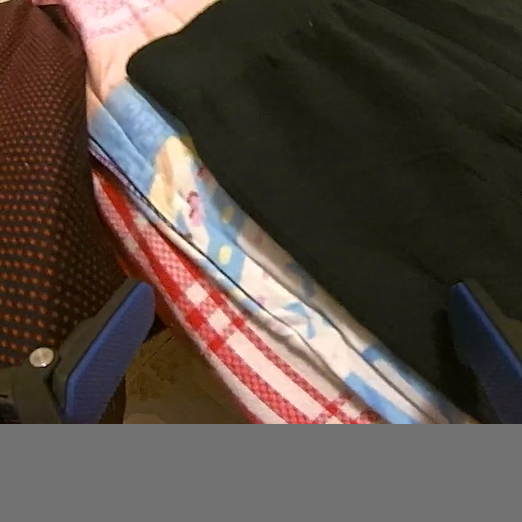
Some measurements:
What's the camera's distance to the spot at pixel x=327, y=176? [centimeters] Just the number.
13.3
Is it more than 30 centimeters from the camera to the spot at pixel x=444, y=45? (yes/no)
No.
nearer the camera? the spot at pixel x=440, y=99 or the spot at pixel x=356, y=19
spot at pixel x=440, y=99
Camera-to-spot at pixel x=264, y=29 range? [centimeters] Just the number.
17.0
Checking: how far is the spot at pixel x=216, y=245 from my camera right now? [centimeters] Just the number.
13.2
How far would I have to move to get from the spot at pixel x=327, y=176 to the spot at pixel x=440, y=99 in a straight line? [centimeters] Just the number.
6.5
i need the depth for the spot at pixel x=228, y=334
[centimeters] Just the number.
12.7
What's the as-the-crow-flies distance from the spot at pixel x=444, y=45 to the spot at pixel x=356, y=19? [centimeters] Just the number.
5.0
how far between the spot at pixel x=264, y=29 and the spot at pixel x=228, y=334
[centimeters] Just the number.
14.8
